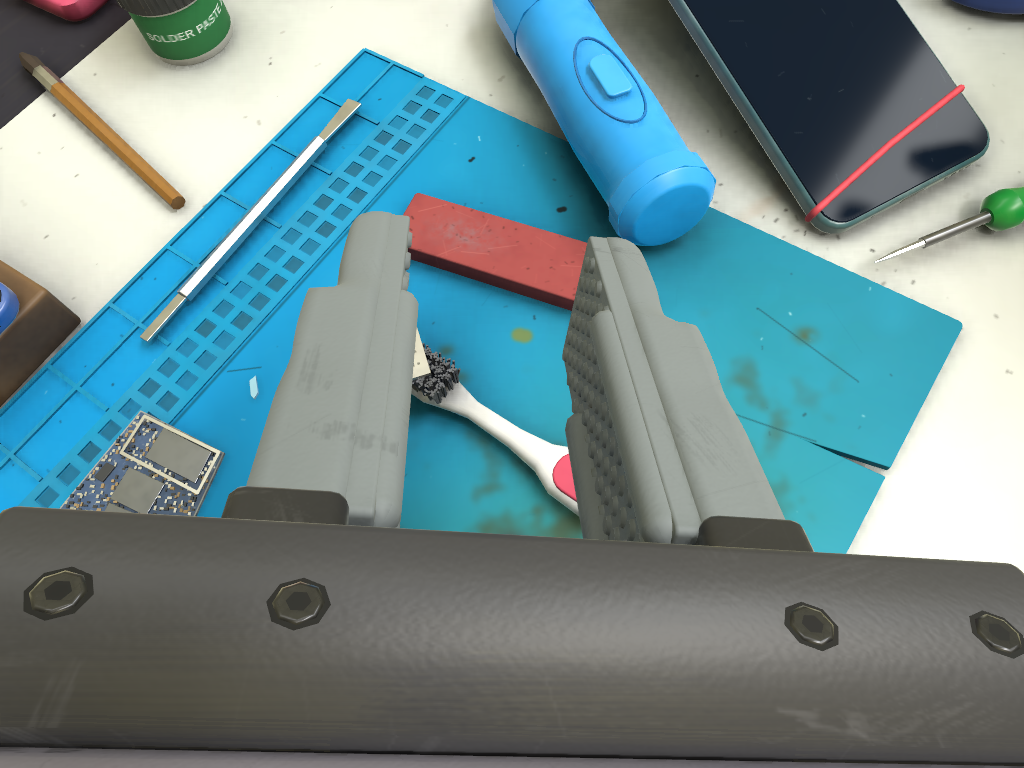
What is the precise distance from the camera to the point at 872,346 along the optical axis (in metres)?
0.24

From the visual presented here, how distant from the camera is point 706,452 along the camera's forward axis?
0.10 m

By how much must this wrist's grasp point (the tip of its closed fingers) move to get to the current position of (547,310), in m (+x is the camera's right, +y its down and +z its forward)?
(0.016, -0.006, 0.104)

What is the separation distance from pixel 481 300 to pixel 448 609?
20.4cm

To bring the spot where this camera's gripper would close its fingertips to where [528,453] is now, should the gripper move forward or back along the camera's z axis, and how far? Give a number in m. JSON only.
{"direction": "forward", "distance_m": 0.074}

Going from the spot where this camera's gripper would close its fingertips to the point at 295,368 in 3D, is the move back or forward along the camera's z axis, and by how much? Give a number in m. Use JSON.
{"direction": "back", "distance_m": 0.053}

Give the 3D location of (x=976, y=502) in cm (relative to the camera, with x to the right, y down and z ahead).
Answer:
(13.4, 3.4, 22.0)

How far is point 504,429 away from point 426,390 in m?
0.03

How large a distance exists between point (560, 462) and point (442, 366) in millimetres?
47

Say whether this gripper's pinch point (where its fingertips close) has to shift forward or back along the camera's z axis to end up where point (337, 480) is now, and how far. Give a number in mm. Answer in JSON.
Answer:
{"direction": "back", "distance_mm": 68}

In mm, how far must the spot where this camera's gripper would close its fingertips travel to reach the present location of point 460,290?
112

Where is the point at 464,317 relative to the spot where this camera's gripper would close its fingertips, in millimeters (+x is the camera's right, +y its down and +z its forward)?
(-12, -3, 105)

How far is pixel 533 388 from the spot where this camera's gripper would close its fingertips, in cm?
9.5

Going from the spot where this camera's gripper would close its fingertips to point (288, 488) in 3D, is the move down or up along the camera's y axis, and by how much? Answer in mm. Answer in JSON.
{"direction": "down", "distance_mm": 30}

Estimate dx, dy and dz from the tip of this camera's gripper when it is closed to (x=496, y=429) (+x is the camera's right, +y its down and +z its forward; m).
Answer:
(-0.001, 0.033, 0.078)

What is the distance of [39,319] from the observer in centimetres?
25.7

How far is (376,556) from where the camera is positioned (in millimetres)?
65

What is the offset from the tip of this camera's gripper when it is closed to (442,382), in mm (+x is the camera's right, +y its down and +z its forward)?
(-17, 19, 79)

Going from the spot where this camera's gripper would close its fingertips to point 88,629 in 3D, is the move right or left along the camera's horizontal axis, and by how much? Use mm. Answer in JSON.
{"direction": "left", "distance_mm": 27}

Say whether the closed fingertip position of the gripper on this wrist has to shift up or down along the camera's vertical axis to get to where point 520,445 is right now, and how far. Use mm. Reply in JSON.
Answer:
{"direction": "down", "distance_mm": 38}
